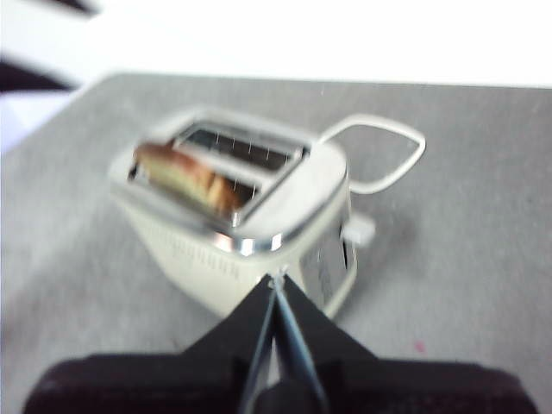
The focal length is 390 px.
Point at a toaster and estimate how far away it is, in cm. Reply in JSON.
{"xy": [294, 226], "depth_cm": 31.5}
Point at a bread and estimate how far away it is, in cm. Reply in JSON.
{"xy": [173, 170], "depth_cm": 34.6}
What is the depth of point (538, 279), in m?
0.430
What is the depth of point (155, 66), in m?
1.038
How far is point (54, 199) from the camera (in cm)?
71.7
